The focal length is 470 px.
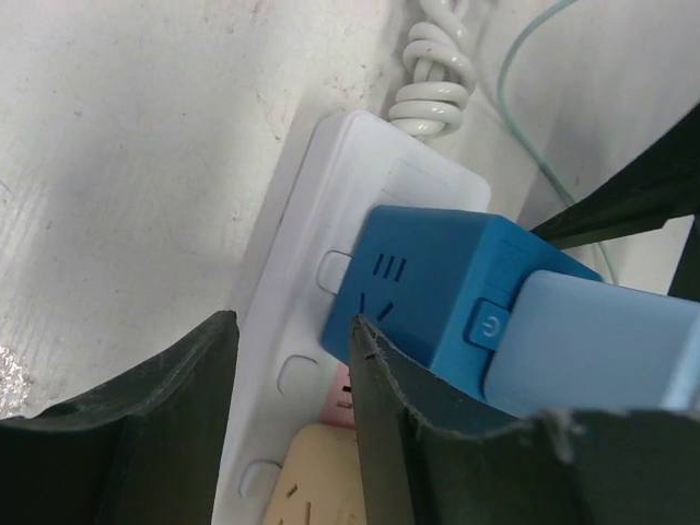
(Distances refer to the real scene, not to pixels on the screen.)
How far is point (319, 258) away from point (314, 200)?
2.1 cm

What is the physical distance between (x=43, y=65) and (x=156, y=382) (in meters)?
0.128

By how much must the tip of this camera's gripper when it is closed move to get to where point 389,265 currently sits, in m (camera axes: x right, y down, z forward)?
(0.031, -0.018, 0.011)

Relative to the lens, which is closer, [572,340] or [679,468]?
[679,468]

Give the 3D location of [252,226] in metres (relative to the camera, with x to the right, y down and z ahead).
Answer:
(-0.040, -0.014, 0.191)

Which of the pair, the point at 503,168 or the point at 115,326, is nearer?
the point at 115,326

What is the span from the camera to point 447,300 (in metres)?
0.132

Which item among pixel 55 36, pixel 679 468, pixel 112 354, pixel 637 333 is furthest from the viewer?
pixel 112 354

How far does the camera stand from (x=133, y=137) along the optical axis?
0.166 m

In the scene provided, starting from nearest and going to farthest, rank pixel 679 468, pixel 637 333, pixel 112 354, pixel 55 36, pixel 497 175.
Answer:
1. pixel 679 468
2. pixel 637 333
3. pixel 55 36
4. pixel 112 354
5. pixel 497 175

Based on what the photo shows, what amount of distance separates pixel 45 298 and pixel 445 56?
0.177 meters

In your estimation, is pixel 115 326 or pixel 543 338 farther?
pixel 115 326

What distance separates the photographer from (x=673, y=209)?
0.223 meters

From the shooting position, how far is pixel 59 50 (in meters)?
0.151

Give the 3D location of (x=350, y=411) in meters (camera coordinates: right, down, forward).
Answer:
(0.000, 0.060, 0.189)

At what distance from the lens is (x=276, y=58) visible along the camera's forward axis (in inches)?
7.39

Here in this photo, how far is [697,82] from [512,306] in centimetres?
28.2

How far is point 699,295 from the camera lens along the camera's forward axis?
351mm

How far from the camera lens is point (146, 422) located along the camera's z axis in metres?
0.068

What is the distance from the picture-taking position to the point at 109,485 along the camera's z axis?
0.056 m

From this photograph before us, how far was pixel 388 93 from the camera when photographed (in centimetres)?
21.4

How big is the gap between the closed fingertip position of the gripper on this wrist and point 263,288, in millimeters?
41

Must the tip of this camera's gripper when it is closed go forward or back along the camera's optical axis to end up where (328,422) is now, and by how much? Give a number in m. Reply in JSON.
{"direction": "forward", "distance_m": 0.036}

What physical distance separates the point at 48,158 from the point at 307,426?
0.441 feet

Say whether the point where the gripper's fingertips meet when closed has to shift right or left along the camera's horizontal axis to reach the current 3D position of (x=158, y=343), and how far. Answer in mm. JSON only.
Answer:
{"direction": "left", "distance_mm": 56}

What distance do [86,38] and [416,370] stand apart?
0.154 metres

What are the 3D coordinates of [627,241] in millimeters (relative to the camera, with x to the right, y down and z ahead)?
(171, -13, 308)
